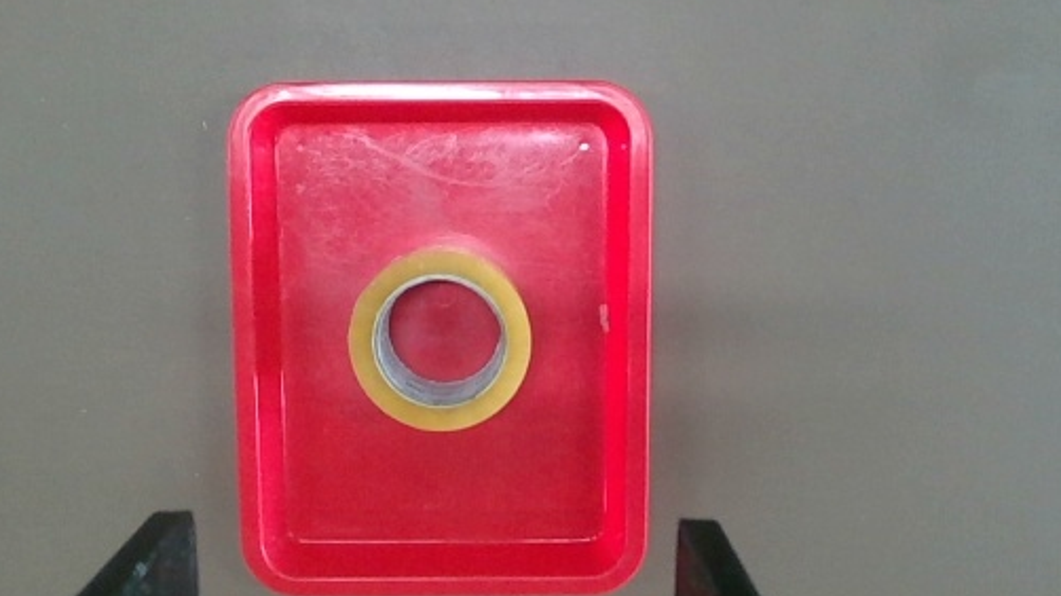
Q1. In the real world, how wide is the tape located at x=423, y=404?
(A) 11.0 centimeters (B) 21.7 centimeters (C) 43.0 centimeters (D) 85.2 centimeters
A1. (A)

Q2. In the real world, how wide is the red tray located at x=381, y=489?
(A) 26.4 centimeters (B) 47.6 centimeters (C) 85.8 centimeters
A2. (A)

